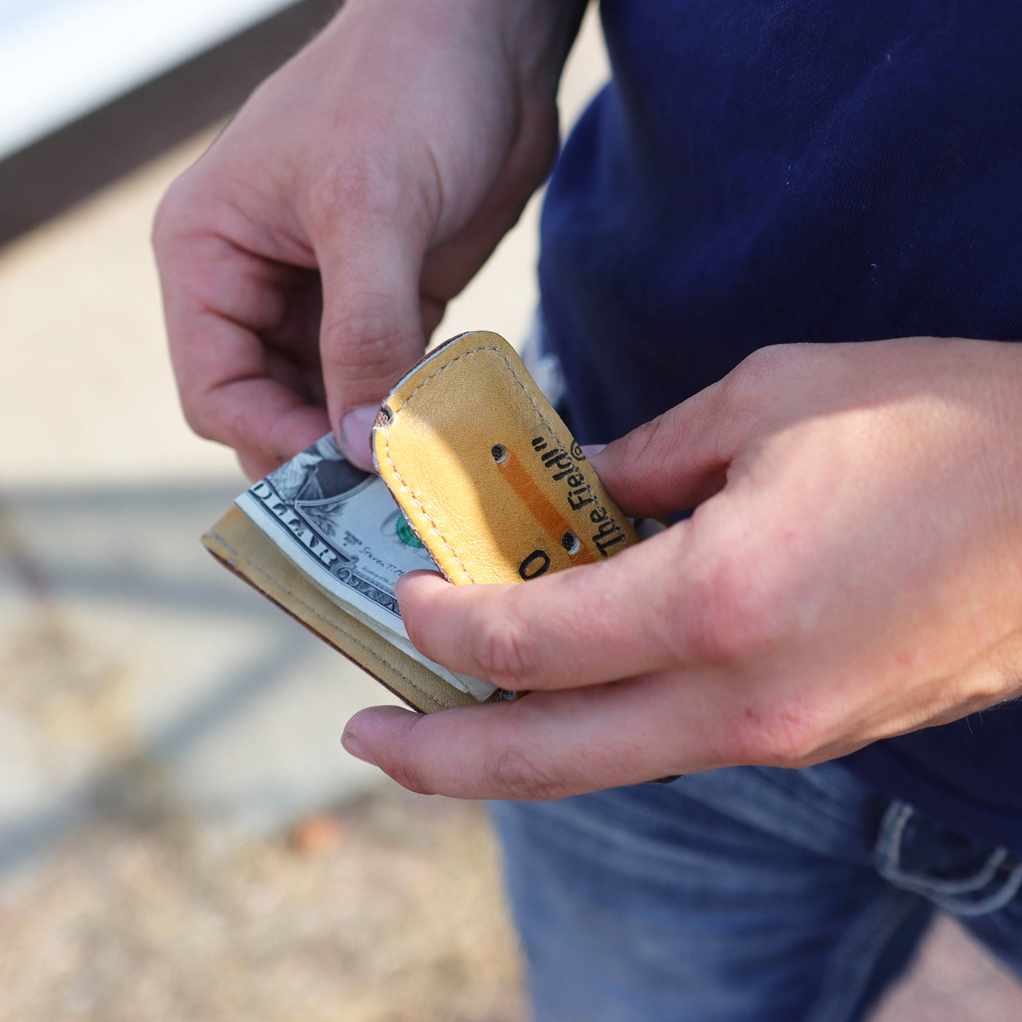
Operator: Let me know the depth of the point at [755, 691].
A) 48.4 cm
B) 225.1 cm
C) 104.4 cm
D) 22.4 cm
Robot: D)
Operator: which one closer to camera, the tan leather wallet or the one dollar bill at pixel [345, 541]?
A) the one dollar bill
B) the tan leather wallet
Robot: B)
Operator: Give the range difference of the point at [706, 241] relative to the point at [962, 32].
A) 10.3 cm
B) 5.1 cm
Robot: B)
